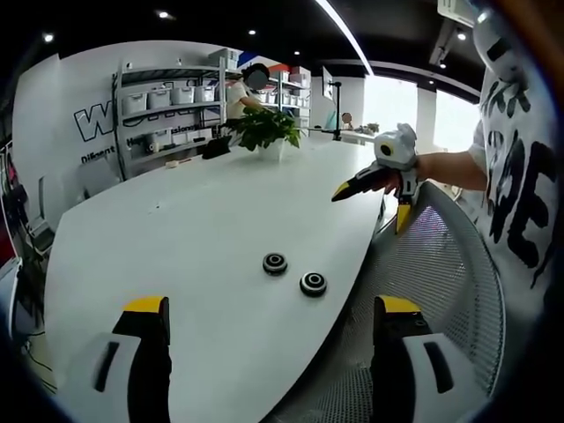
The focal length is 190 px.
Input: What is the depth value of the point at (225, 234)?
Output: Its depth is about 0.416m.
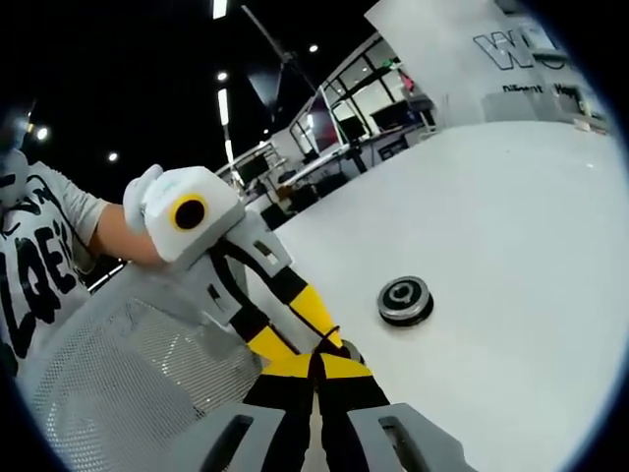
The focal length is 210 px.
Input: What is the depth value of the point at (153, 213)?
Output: Its depth is about 0.103m.
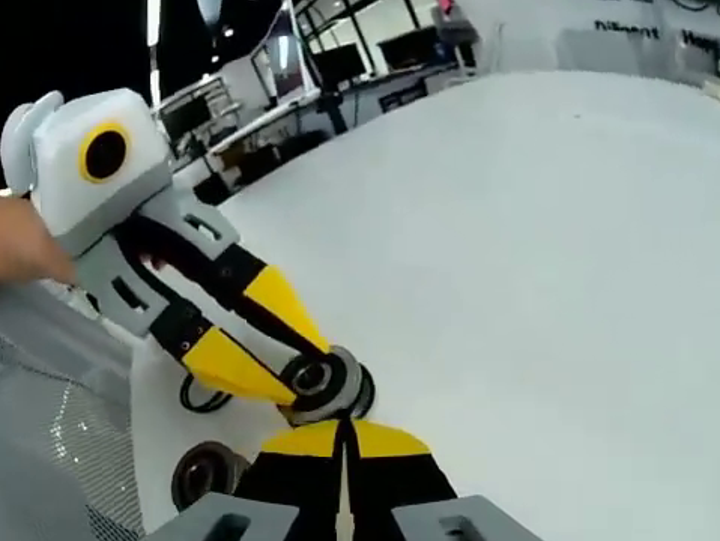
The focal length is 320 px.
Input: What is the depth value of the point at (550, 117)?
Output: Its depth is about 0.297m.
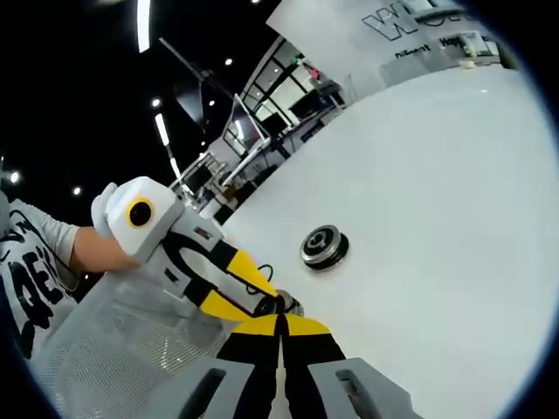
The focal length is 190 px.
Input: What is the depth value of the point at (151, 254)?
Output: Its depth is about 0.142m.
